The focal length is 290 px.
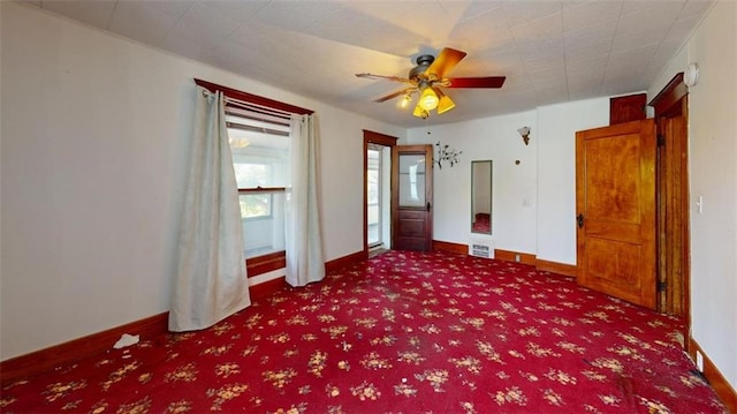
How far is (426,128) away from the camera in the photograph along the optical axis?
5.72 meters

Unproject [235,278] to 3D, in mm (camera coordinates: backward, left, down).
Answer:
(-2941, 1363, 732)

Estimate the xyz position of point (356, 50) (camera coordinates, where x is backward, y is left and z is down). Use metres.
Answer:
(-2.47, 0.10, -1.35)

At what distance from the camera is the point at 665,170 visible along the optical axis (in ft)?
9.67

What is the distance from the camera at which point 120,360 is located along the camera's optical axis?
2.15m

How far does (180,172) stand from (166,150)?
0.22 metres

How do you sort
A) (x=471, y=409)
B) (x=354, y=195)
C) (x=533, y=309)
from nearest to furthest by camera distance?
1. (x=471, y=409)
2. (x=533, y=309)
3. (x=354, y=195)

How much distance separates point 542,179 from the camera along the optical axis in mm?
4328

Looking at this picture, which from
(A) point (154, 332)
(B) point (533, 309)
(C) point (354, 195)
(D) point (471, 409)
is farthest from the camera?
(C) point (354, 195)

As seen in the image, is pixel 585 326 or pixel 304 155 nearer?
pixel 585 326

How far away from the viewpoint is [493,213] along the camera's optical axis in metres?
5.01

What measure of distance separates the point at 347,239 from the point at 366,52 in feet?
9.33

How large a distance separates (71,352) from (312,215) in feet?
7.87

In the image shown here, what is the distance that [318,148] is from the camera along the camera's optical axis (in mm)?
3980

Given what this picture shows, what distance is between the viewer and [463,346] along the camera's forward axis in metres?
2.30

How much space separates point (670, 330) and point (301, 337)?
3.27m

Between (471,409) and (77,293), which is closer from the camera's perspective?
(471,409)

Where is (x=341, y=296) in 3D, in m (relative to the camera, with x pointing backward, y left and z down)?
(-3.34, 0.32, 1.05)

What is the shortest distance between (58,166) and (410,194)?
4767 mm

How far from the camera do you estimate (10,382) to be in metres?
1.88

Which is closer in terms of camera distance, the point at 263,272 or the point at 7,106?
the point at 7,106

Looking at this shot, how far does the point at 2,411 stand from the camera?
166cm

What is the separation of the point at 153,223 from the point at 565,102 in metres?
5.15
